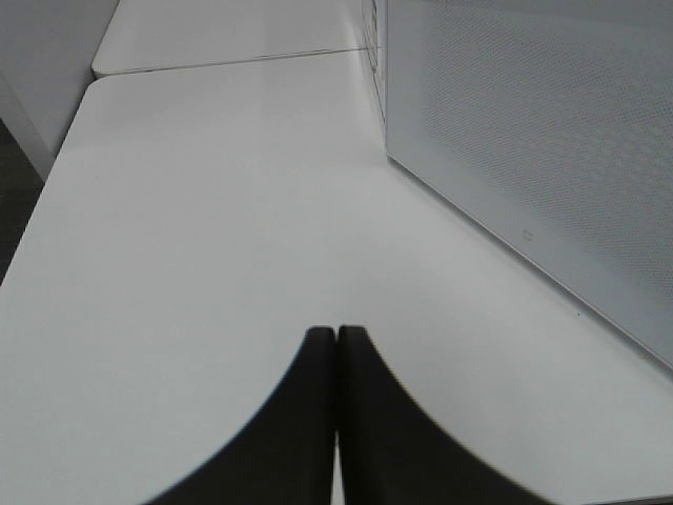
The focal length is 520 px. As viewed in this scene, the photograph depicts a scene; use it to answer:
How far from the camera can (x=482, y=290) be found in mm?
416

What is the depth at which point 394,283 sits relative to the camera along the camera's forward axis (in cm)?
42.7

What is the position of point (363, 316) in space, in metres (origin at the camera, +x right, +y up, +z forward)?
(0.023, -0.068, 0.409)

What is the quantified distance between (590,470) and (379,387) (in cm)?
30.3

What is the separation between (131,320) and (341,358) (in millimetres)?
366

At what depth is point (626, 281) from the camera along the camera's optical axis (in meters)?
0.346

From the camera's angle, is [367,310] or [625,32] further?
[367,310]

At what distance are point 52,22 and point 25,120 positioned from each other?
0.150 m

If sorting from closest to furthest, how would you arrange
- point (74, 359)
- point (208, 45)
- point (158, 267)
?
1. point (74, 359)
2. point (158, 267)
3. point (208, 45)

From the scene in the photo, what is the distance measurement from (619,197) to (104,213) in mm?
442

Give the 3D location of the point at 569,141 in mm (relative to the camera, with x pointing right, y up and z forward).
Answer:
(146, 55, 326)

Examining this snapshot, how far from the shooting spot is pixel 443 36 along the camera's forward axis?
0.388 metres

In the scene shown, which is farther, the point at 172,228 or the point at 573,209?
the point at 172,228

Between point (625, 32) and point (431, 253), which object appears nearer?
point (625, 32)

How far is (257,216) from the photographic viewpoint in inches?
19.39

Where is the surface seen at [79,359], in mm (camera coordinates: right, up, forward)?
(-196, -100, 402)

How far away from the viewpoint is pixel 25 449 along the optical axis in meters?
0.357

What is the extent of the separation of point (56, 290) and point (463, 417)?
34.8 centimetres

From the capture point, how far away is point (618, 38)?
26.7 centimetres

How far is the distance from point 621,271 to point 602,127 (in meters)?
0.102

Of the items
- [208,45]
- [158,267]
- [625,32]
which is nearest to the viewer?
[625,32]

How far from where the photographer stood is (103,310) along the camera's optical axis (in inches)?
16.98

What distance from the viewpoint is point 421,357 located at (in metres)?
0.381
